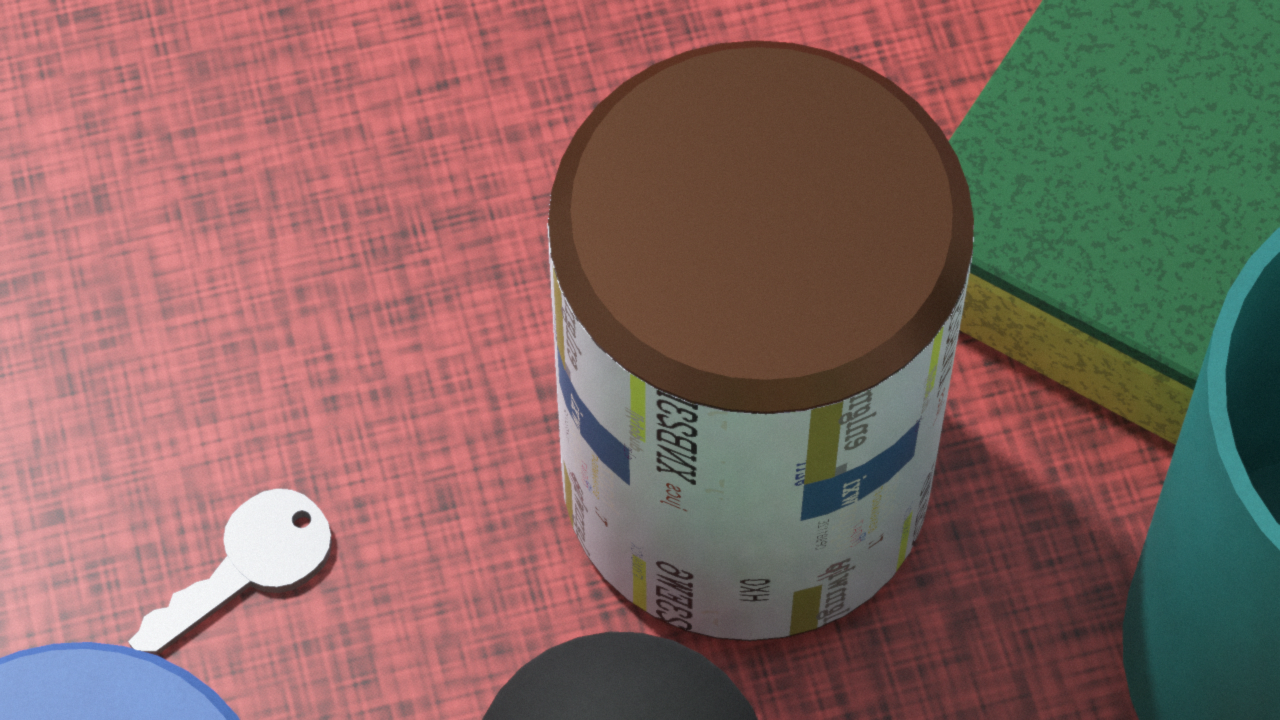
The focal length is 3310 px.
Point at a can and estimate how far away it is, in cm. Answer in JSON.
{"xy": [754, 333], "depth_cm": 56.0}
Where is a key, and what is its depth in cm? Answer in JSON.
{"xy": [247, 563], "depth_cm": 65.7}
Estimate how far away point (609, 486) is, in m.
0.61
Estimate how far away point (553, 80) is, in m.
0.71
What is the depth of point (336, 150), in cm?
70.5
